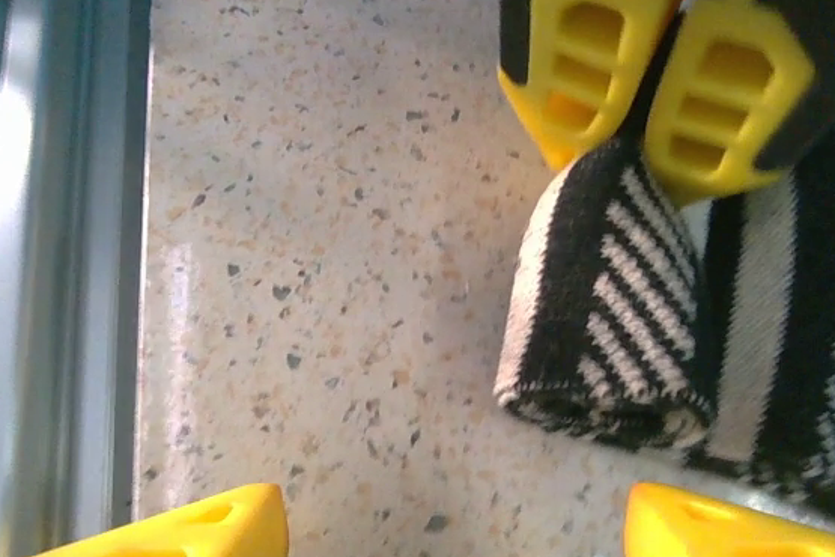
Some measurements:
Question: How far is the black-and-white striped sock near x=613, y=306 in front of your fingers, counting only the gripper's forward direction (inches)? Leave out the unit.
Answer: 0.9

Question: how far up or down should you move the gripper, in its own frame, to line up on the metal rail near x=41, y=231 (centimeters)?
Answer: up: 2.5

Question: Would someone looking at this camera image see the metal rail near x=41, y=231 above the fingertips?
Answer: yes

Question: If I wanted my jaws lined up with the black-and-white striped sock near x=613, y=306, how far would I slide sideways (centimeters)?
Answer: right: 2.7

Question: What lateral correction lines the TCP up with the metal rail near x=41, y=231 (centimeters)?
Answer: left: 9.8

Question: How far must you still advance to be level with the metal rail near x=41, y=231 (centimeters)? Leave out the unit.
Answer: 6.2

